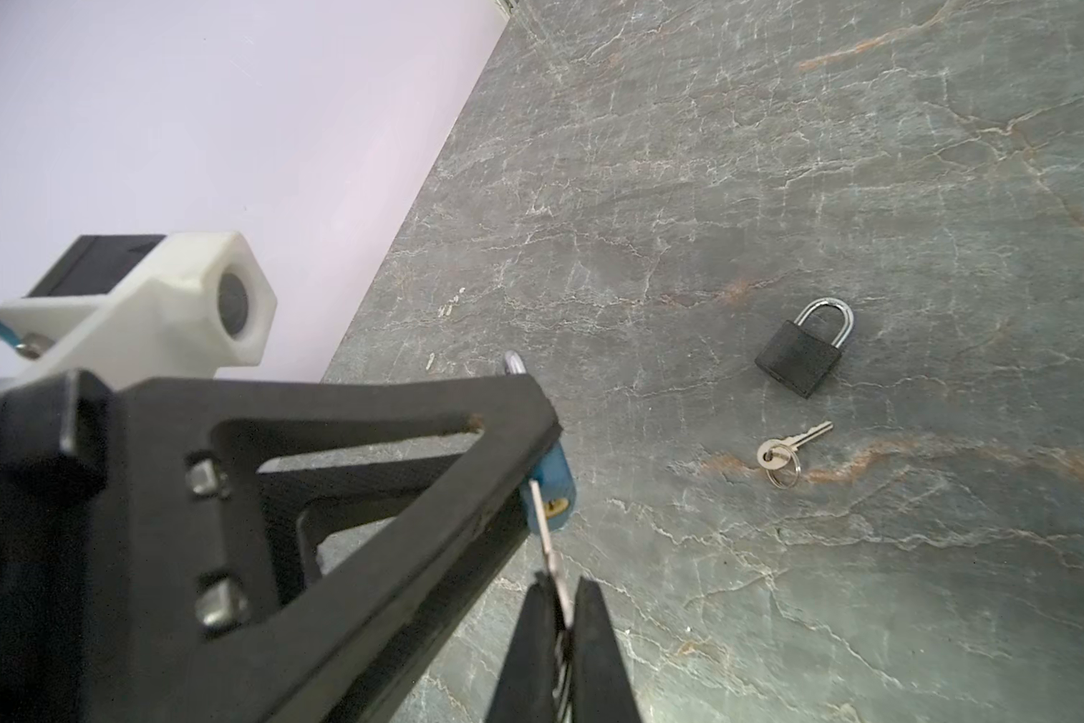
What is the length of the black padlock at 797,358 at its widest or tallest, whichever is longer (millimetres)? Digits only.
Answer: 54
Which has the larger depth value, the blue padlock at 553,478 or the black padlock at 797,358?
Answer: black padlock
